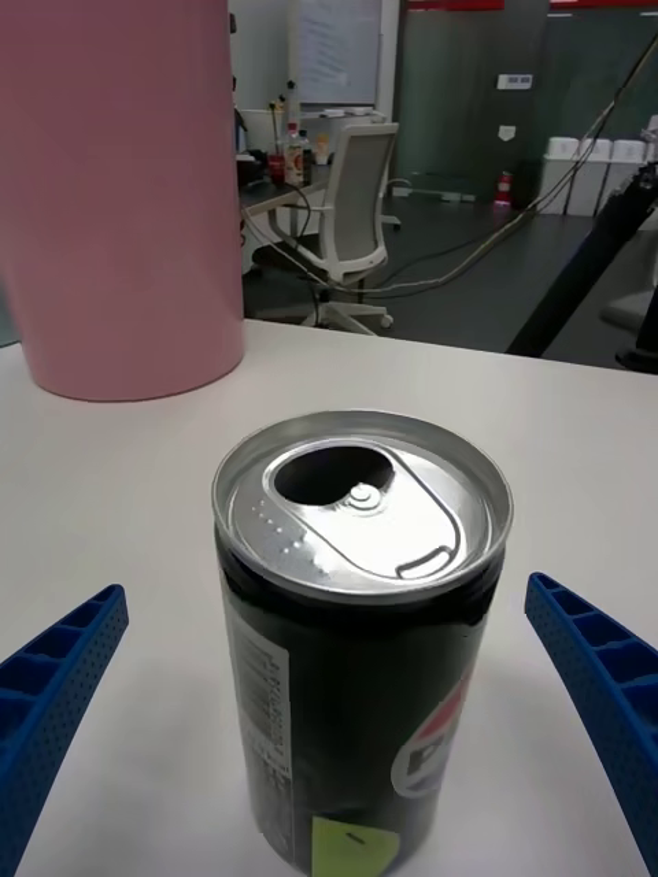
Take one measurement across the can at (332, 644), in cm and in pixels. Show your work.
Physical span ~ 4.4 cm
Endpoints: (229, 644), (479, 644)
Span in the image = 479 - 229 = 250 px
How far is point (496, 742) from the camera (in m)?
0.160
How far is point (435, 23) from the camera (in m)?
5.744
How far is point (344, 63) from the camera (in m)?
3.545
